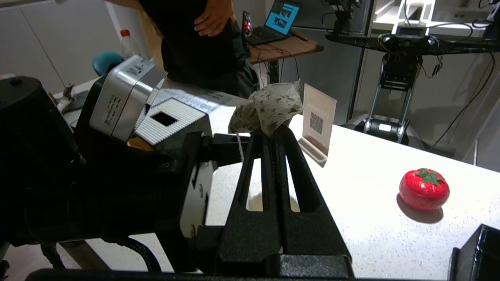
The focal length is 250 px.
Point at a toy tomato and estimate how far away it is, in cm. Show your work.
Position in the image: (424, 189)
Endpoints: (414, 208), (433, 171)
Size in pixels = √((433 − 414)² + (208 − 171)²) = 42 px
Real size ≈ 7.7 cm
Distance from the camera = focal length × real size / size in pixels = 250 × 7.7 / 42 = 45.8 cm
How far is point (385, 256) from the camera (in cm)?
40.3
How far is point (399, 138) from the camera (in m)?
1.216
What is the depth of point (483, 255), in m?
0.314
